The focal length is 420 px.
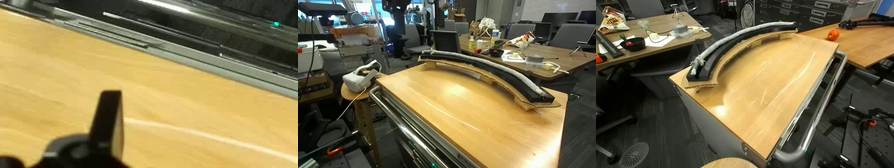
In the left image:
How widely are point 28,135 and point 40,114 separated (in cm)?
2.8

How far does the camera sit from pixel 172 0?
49.7 cm

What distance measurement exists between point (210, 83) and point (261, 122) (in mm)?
65

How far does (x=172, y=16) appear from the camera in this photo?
51.0 cm

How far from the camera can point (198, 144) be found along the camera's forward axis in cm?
43.6

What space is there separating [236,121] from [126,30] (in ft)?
0.528

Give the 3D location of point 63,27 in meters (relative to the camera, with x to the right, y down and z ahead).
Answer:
(-0.094, -0.062, 0.477)

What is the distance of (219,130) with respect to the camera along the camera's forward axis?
1.414ft

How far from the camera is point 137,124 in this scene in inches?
17.73

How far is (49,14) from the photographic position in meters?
0.504

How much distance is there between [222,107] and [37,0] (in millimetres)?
253

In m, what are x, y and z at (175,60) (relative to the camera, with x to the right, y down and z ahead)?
(0.029, -0.025, 0.450)

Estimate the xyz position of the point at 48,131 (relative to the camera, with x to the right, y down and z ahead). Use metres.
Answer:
(-0.112, 0.053, 0.482)

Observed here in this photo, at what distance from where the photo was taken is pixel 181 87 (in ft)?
1.458

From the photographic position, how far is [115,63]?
0.463 metres

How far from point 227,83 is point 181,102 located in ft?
0.171

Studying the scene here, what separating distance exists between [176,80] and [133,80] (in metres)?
0.046

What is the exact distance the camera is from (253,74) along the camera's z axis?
1.429 feet
